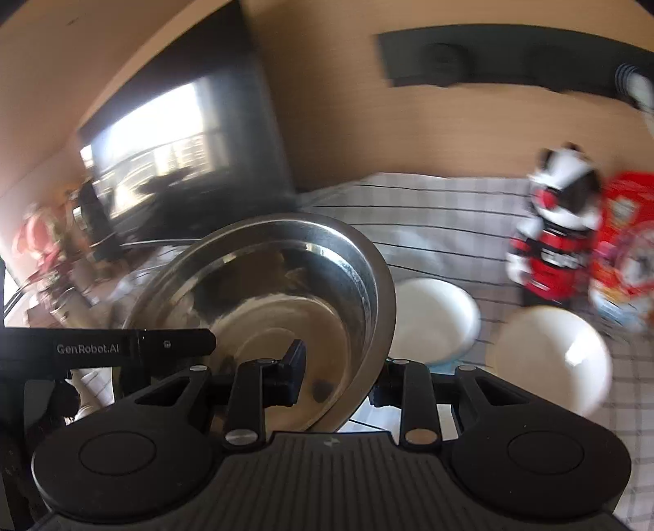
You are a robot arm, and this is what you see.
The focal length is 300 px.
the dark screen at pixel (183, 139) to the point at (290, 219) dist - 456mm.
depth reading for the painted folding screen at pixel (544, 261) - Not in this picture.
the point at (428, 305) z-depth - 403mm.
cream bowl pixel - (552, 359)
